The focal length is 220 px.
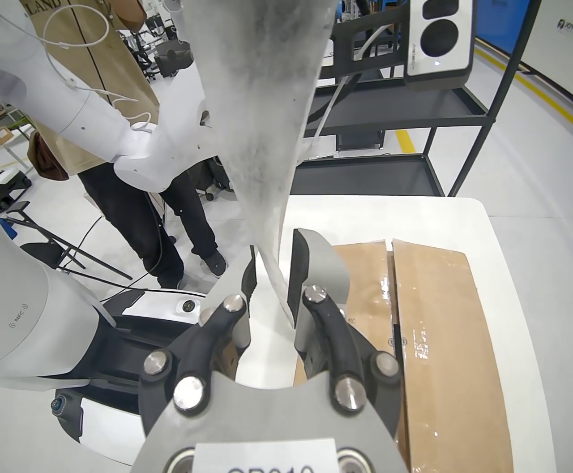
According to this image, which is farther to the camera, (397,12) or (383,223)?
(383,223)

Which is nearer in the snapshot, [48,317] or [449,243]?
[48,317]

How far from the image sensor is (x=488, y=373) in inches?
8.98

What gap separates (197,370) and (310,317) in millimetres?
40

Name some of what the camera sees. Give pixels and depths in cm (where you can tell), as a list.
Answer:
- black shelving cart [403,175]: 97.2 cm
- strip [265,112]

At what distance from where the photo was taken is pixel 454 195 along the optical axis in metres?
0.683

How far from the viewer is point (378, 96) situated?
2.494 ft

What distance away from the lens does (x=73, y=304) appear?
1.392 ft

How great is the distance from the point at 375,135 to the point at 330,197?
1.299 m

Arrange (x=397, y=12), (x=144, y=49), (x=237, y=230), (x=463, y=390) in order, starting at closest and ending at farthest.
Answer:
(x=397, y=12), (x=463, y=390), (x=237, y=230), (x=144, y=49)

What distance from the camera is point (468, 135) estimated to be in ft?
5.679

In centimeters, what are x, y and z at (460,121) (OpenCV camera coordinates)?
(52.3, -33.5, 57.7)

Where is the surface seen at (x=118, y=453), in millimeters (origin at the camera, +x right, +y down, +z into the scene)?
(-443, 594, 552)

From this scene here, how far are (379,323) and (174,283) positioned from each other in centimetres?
116.4

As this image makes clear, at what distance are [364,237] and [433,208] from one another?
0.220m

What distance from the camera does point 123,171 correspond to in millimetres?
410

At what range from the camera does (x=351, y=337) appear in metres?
0.072

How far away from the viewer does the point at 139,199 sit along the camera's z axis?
2.559 ft
